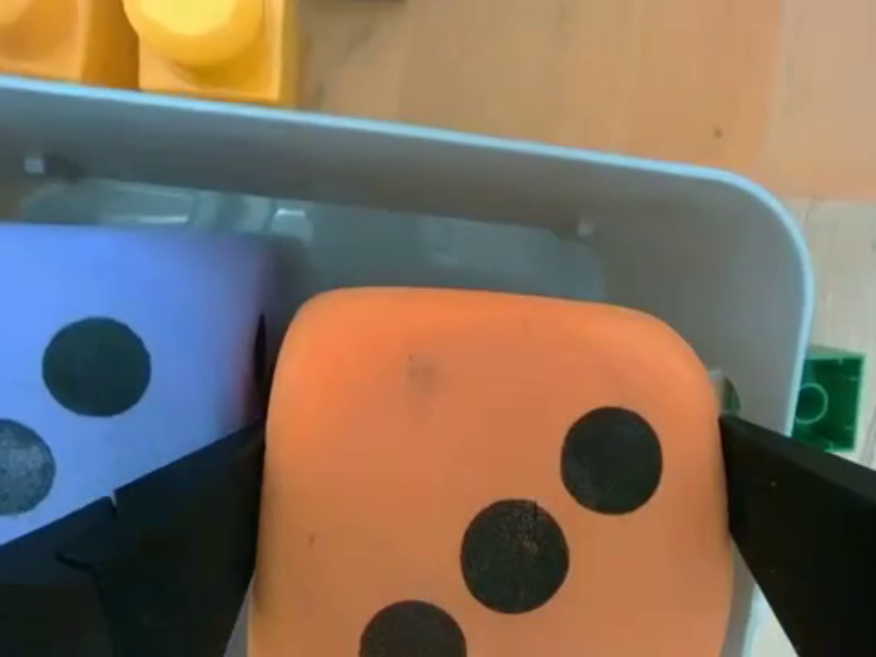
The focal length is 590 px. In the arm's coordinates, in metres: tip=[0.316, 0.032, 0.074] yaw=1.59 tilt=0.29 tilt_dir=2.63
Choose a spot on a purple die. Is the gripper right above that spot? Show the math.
Purple die: at (30, 422)
Where the gripper would land: (490, 437)
Error right in the image ≈ -0.079 m
Error up in the image ≈ 0.006 m
Image right, in the arm's axes = (cos(yaw), sin(yaw)) = (cos(1.59), sin(1.59)) = (-0.019, 1.000)
Image up, in the arm's axes = (-sin(yaw), cos(yaw)) = (-1.000, -0.019)
Move = error right · image right + error up · image up = -0.079 · (-0.019, 1.000) + 0.006 · (-1.000, -0.019) = (-0.004, -0.079) m
New position = tip + move = (0.316, 0.032) + (-0.004, -0.079) = (0.312, -0.047) m
Distance to move = √((-0.004)² + (-0.079)²) = 0.079 m
Lined up (within 0.02 m)? 0.079 ≥ 0.02, so no
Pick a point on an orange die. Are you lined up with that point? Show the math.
Orange die: at (486, 484)
Where the gripper would land: (490, 437)
Error right in the image ≈ -0.006 m
Error up in the image ≈ -0.002 m
Image right, in the arm's axes = (cos(yaw), sin(yaw)) = (cos(1.59), sin(1.59)) = (-0.019, 1.000)
Image up, in the arm's axes = (-sin(yaw), cos(yaw)) = (-1.000, -0.019)
Move = error right · image right + error up · image up = -0.006 · (-0.019, 1.000) + (-0.002) · (-1.000, -0.019) = (0.002, -0.006) m
New position = tip + move = (0.316, 0.032) + (0.002, -0.006) = (0.318, 0.026) m
Distance to move = √(0.002² + (-0.006)²) = 0.006 m
Lined up (within 0.02 m)? 0.006 < 0.02, so yes
